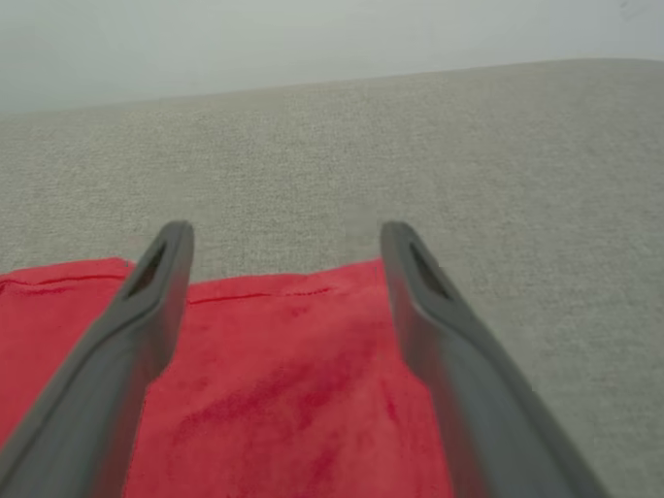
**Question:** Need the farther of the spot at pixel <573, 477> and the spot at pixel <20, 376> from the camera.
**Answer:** The spot at pixel <20, 376>, I'd say.

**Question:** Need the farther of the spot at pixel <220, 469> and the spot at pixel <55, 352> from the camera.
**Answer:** The spot at pixel <55, 352>, I'd say.

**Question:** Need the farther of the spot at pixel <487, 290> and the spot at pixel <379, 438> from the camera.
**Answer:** The spot at pixel <487, 290>, I'd say.

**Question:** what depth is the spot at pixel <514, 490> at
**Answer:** Approximately 6.4 cm.

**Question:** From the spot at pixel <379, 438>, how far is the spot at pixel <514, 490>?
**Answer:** It's about 11.2 cm.

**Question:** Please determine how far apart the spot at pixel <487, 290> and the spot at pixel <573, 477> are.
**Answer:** About 15.6 cm, straight-line.

